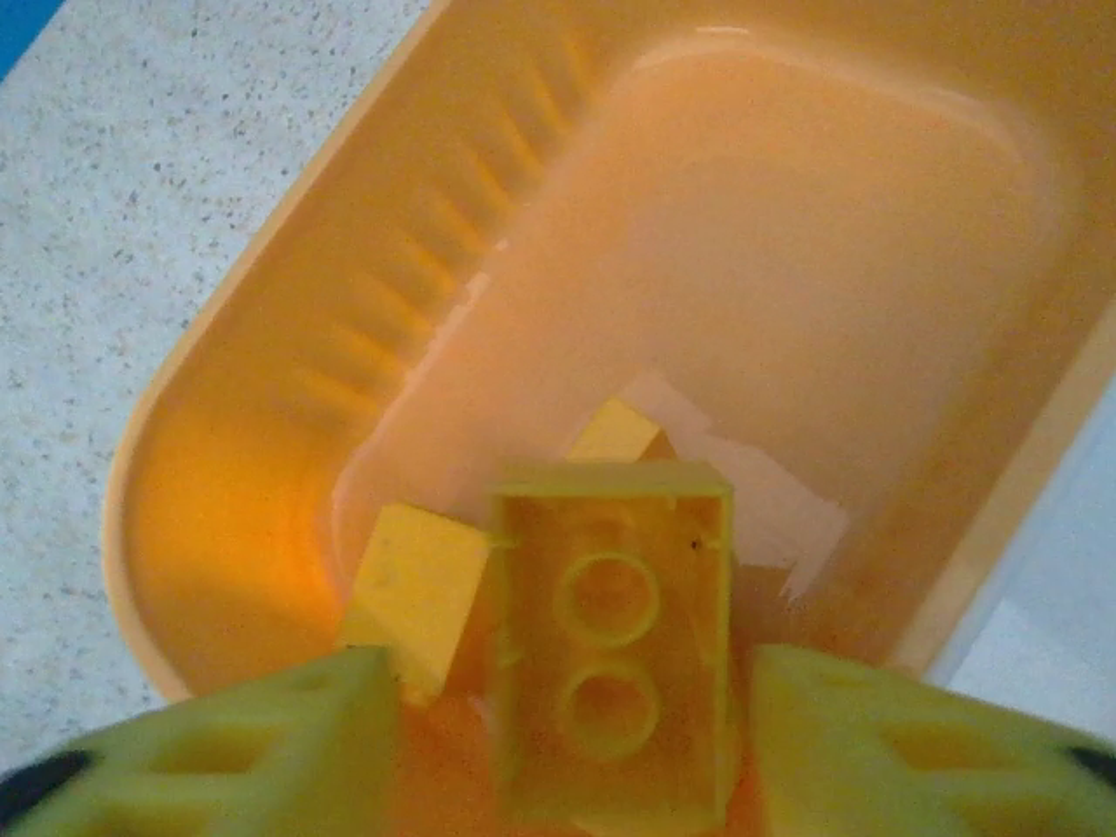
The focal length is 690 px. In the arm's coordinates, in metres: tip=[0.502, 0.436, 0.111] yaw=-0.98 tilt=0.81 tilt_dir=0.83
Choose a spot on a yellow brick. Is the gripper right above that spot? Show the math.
Yellow brick: at (421, 571)
Going straight down, the gripper lands at: (584, 676)
Gap right in the picture ≈ -0.049 m
Gap up in the picture ≈ 0.022 m
Picture right, in the arm's axes = (cos(yaw), sin(yaw)) = (cos(-0.98), sin(-0.98)) = (0.557, -0.830)
Picture up, in the arm's axes = (-sin(yaw), cos(yaw)) = (0.830, 0.557)
Move = gap right × picture right + gap up × picture up = -0.049 × (0.557, -0.830) + 0.022 × (0.830, 0.557) = (-0.009, 0.053) m
Target = tip + move = (0.502, 0.436) + (-0.009, 0.053) = (0.493, 0.489) m
Distance to move = √((-0.009)² + 0.053²) = 0.054 m
Lined up (within 0.02 m)? 0.054 ≥ 0.02, so no
